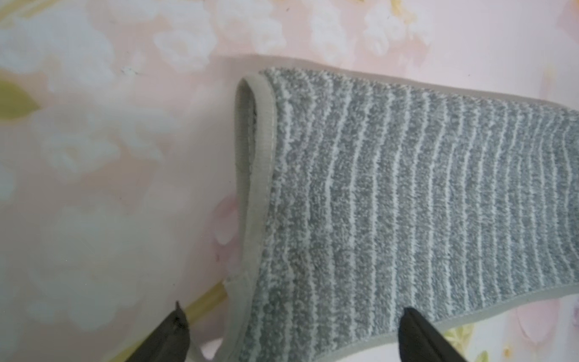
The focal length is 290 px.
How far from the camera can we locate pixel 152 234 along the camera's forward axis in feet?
0.40

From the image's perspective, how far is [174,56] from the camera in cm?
12.3

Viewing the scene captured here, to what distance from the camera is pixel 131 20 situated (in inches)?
4.60

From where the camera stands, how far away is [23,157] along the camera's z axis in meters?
0.11

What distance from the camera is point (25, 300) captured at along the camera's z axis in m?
0.11

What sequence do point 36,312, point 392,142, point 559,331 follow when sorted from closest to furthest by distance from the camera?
point 36,312, point 392,142, point 559,331

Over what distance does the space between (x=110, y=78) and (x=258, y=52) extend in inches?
2.51

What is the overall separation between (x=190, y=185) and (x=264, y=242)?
40mm

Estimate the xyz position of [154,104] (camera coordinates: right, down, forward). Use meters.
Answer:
(-0.057, -0.030, 0.120)

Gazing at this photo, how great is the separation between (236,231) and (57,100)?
0.277 feet

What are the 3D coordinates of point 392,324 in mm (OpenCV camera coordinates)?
(52, 68, 148)

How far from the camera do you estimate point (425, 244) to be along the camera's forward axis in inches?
6.11

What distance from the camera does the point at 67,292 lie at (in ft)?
0.37

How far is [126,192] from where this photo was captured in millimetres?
118

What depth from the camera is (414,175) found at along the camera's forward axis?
152 mm

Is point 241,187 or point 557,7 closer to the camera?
point 241,187

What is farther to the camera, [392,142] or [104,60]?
[392,142]

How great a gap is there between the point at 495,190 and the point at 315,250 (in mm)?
127

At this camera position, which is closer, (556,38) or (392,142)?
(392,142)

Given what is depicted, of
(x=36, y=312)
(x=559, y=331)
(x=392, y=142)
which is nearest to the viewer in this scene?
(x=36, y=312)

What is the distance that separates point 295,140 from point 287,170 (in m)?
0.01

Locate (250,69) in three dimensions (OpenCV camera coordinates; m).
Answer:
(-0.018, -0.049, 0.133)

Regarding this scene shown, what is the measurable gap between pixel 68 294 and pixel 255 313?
0.07 metres
